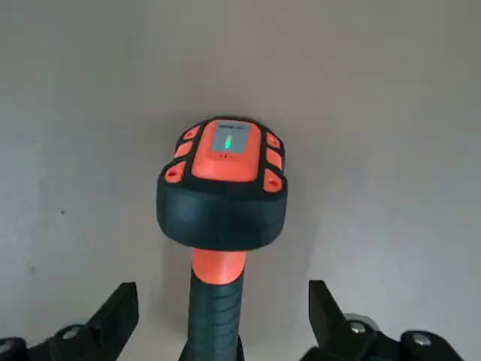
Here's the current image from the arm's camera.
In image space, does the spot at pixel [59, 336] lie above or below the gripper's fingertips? below
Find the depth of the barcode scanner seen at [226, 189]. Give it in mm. 137
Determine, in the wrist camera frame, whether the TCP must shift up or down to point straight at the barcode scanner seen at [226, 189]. up
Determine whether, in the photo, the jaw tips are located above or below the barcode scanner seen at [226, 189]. below
